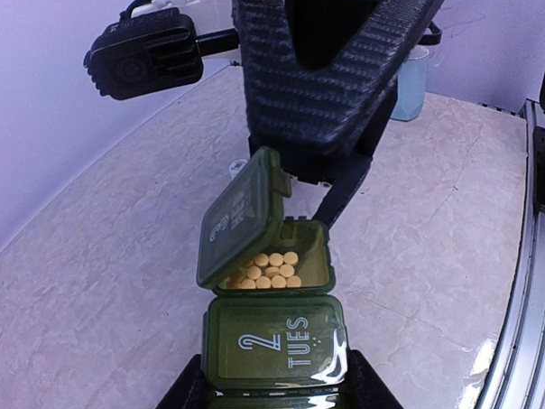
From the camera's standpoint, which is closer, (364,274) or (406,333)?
(406,333)

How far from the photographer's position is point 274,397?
0.239 ft

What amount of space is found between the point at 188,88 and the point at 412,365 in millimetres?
739

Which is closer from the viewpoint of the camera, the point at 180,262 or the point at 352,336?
the point at 352,336

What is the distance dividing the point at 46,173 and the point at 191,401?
2.107 feet

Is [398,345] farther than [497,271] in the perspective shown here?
No

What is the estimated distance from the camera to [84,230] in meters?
0.435

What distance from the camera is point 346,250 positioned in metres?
0.324

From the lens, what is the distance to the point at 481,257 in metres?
0.279

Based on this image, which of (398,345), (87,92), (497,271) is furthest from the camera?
(87,92)

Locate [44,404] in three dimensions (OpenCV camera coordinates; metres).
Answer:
(-0.255, 0.223, 0.242)

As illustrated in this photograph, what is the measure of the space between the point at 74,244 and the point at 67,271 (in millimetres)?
52

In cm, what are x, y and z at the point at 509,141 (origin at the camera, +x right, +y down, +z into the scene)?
(36.5, -9.9, 39.1)

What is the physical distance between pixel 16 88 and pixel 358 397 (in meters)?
0.661

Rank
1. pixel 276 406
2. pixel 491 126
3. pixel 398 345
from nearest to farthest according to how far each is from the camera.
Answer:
pixel 276 406
pixel 398 345
pixel 491 126

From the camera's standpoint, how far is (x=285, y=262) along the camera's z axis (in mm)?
97

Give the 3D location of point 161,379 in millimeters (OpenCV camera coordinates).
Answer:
(-106, 165, 258)

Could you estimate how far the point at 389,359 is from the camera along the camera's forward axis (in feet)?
0.772

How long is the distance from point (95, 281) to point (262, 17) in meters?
0.389

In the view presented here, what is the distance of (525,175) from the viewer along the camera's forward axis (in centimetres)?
33.9

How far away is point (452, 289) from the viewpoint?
0.869ft

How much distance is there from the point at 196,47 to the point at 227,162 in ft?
1.148

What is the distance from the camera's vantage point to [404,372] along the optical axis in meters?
0.224
